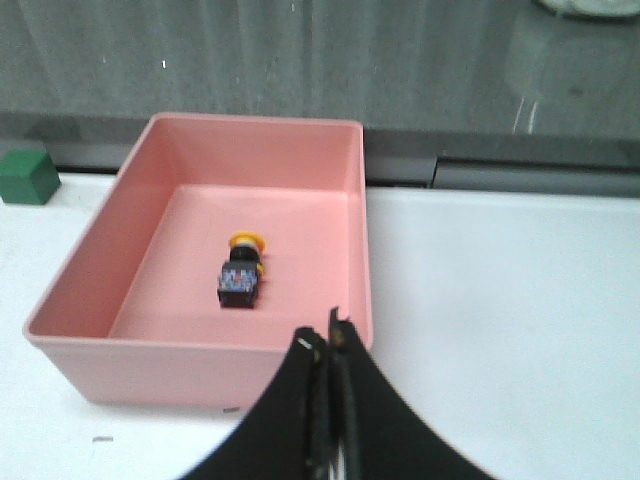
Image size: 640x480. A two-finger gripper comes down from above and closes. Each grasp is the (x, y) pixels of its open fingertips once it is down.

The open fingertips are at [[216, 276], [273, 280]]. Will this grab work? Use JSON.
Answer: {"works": true}

